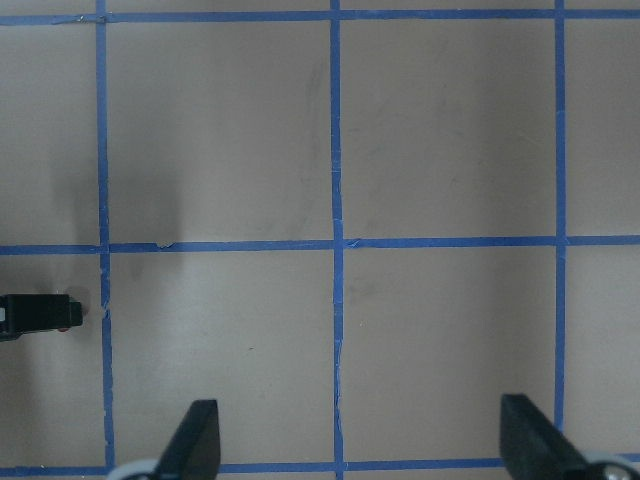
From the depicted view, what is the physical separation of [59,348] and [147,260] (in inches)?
5.19

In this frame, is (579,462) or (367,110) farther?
(367,110)

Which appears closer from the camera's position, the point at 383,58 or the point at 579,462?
the point at 579,462

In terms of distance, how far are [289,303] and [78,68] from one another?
1.075 ft

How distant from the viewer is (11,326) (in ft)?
1.167

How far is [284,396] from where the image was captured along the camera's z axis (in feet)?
1.626

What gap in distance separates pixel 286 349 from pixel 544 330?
0.278 metres

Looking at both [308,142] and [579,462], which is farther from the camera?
[308,142]

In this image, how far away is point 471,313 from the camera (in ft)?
1.630

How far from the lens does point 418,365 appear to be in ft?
1.632

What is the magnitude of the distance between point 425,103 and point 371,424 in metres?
0.347

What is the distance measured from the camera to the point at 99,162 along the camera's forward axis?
48.2 centimetres

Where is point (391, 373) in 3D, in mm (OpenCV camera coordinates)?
(75, 141, 497)

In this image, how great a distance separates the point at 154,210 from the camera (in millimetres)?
486

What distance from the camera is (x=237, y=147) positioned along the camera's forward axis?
0.485 m

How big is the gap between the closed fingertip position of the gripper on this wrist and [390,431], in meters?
0.374

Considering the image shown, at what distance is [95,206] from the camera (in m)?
0.484

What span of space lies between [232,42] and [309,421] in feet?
1.337

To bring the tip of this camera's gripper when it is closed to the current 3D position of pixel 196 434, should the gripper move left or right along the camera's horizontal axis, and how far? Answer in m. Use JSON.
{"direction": "left", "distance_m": 0.045}

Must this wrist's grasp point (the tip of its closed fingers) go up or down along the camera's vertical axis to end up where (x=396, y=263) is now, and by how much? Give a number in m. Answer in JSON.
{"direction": "up", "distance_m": 0.035}

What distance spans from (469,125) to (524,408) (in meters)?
0.407

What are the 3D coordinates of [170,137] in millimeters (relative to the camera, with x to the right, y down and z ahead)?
(-157, -109, 483)

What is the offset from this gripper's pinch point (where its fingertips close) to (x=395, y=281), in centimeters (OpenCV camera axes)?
(6.7, -1.5, 33.4)

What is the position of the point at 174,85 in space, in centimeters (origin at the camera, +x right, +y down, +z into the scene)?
(-15.2, -16.2, 48.1)

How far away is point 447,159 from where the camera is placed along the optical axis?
1.609 feet
